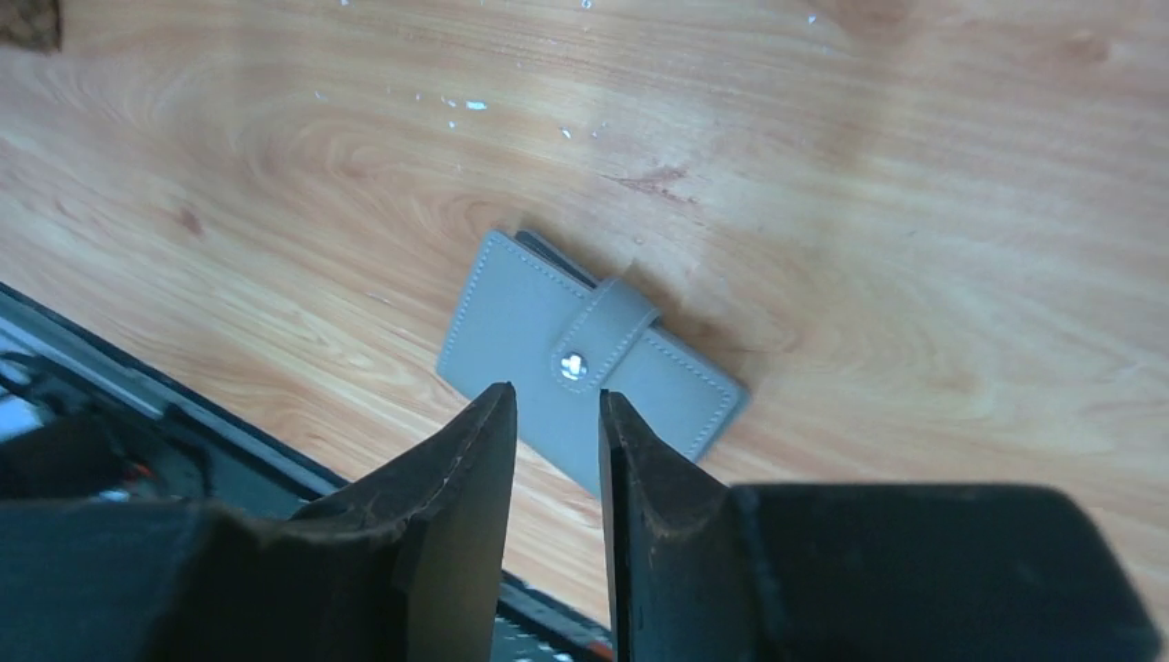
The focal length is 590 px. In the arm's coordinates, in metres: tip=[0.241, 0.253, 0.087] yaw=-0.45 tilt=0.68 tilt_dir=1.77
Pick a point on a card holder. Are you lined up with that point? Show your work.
Card holder: at (553, 331)
Where the gripper would land if lowered straight down: (641, 325)
Gap right in the image ≈ -0.033 m
Gap up in the image ≈ -0.007 m
Image right, in the arm's axes = (cos(yaw), sin(yaw)) = (cos(-0.45), sin(-0.45)) = (0.900, -0.435)
Image up, in the arm's axes = (-sin(yaw), cos(yaw)) = (0.435, 0.900)
Move = gap right × image right + gap up × image up = -0.033 × (0.900, -0.435) + (-0.007) × (0.435, 0.900) = (-0.033, 0.008) m
Goal = tip + move = (0.241, 0.253) + (-0.033, 0.008) = (0.208, 0.261) m
Distance to move = √((-0.033)² + 0.008²) = 0.034 m
Lined up (within 0.02 m)? 0.034 ≥ 0.02, so no
